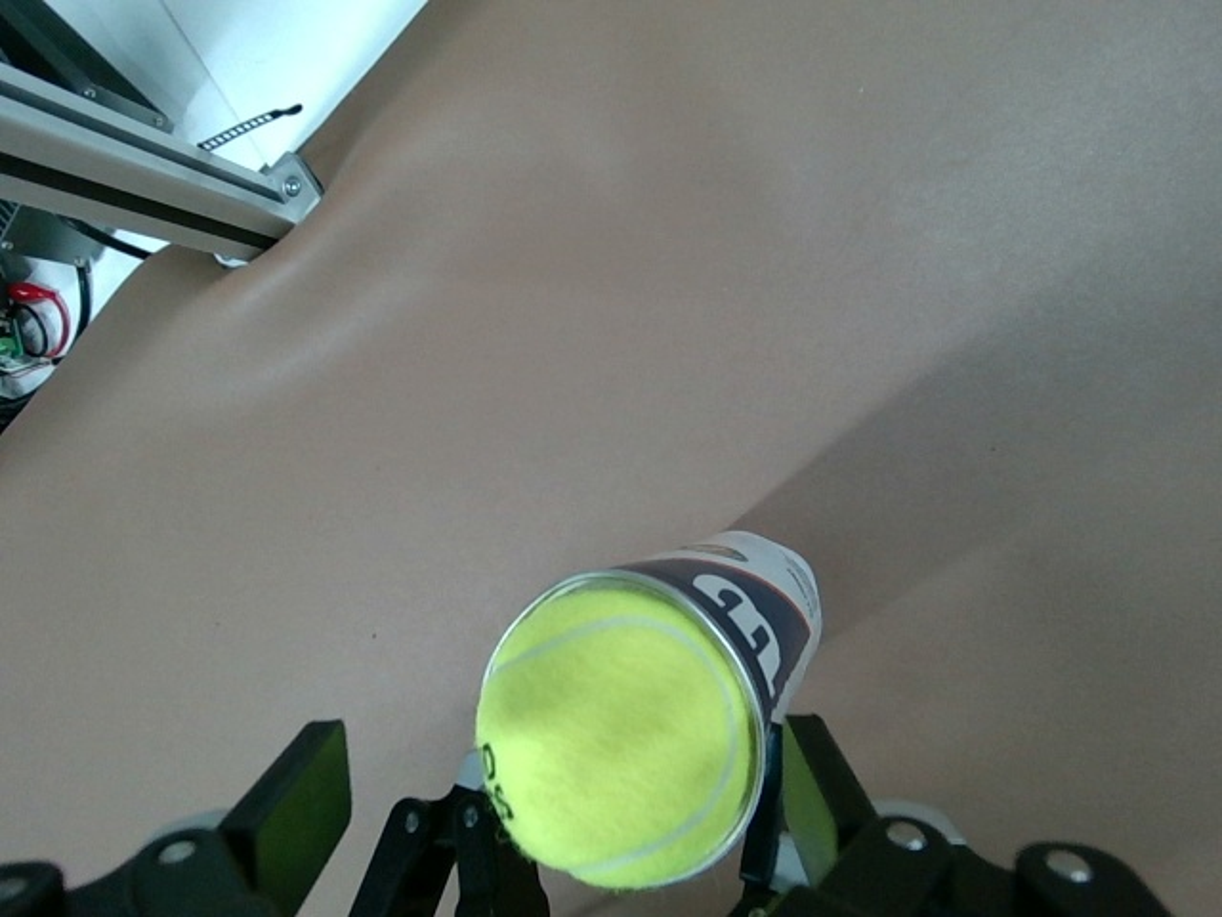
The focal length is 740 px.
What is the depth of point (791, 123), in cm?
36.2
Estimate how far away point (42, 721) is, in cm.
52.8
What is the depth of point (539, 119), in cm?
39.7
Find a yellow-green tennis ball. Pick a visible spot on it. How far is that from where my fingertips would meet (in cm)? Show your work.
Where the fingertips would meet: at (566, 730), depth ≈ 16.4 cm
Yellow-green tennis ball: at (613, 721), depth ≈ 13.8 cm
Ahead = object depth − fingertip depth = 13.8 − 16.4 = -2.6 cm
Right of the fingertips ≈ 1.1 cm
Down from the fingertips ≈ -1.1 cm
Straight-line distance = √(ahead² + right² + down²) = √((-2.6)² + 1.1² + (-1.1)²) = 3.0 cm
